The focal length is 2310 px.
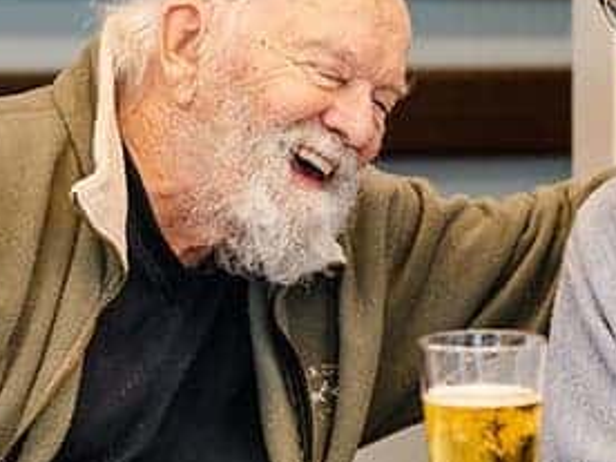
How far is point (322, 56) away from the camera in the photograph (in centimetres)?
241

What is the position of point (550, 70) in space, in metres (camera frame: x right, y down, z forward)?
(0.43, -0.28, 4.04)

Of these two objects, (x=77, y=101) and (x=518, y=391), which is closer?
(x=518, y=391)

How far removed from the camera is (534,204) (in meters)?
2.66

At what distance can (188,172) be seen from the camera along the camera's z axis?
2.44 meters

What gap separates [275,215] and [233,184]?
6 cm

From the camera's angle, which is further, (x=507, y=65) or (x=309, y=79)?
(x=507, y=65)

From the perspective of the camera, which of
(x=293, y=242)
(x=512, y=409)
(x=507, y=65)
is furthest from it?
(x=507, y=65)

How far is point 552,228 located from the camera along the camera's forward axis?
2.64 m

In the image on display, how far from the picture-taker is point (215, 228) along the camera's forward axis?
2.42 m

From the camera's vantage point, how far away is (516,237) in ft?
8.62

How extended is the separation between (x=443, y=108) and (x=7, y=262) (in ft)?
5.53

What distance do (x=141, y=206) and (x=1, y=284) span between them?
18 centimetres

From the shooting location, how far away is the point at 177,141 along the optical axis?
2.46 metres

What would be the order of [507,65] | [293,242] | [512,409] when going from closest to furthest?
[512,409] → [293,242] → [507,65]

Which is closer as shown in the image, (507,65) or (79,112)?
(79,112)

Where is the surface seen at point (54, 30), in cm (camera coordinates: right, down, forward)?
(-43, -34, 395)

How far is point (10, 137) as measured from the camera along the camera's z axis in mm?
2476

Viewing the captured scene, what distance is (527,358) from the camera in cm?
180

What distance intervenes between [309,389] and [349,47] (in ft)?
1.21

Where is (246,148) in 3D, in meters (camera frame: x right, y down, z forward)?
(-0.06, -0.09, 2.43)

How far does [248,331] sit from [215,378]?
0.20 feet

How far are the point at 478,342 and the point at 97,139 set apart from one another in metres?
0.76
